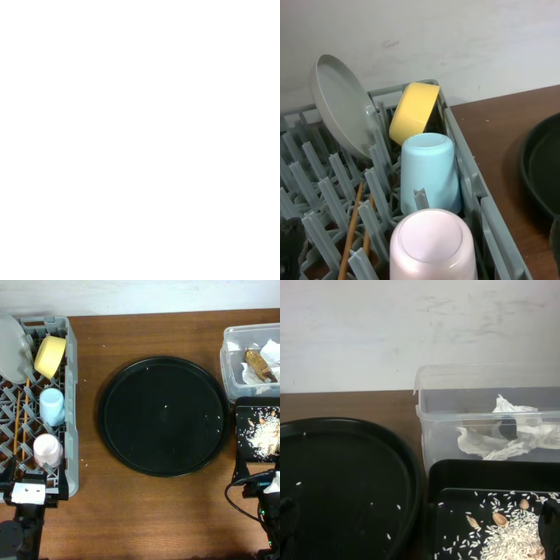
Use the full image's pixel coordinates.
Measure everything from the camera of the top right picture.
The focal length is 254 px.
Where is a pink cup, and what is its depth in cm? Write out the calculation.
Pixel: (431, 245)
Opposite edges: (389, 244), (473, 244)
Size in the image = 473 - 389 = 84 px
True size ~ 5.9 cm
Distance from the camera = focal length * true size / size in the image = 254 * 5.9 / 84 = 17.8 cm
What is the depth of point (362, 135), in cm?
43.6
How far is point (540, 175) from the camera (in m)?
0.35
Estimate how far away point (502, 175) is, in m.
0.37
